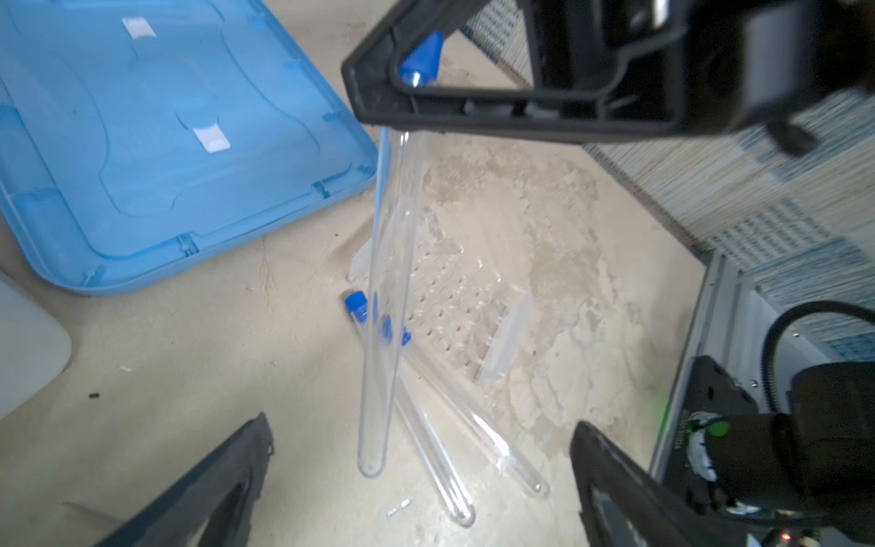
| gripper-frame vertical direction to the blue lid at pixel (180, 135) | Up |
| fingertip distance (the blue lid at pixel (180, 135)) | 29.0 cm |
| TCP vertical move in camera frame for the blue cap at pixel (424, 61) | Up |
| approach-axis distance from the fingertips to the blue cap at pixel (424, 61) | 3.9 cm |
